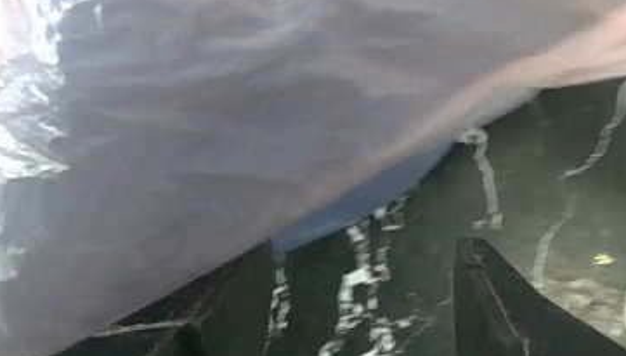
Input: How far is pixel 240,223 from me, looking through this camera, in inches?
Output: 4.2
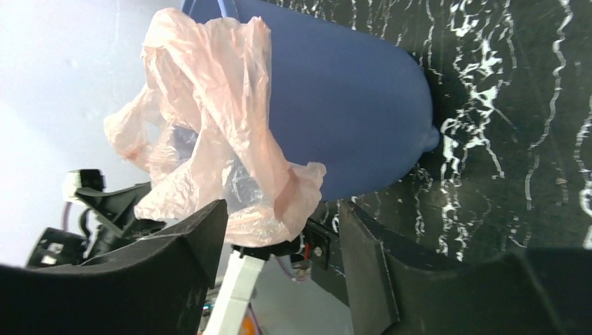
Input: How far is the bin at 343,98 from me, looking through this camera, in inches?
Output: 10.7
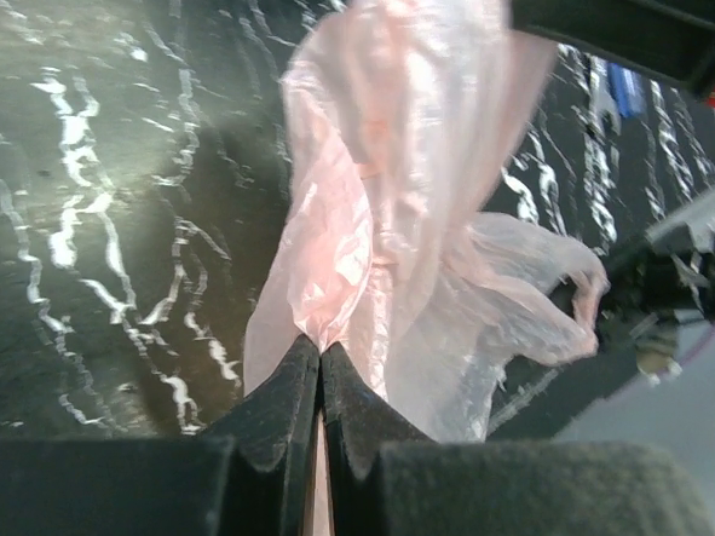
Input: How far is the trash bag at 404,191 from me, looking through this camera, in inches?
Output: 7.4
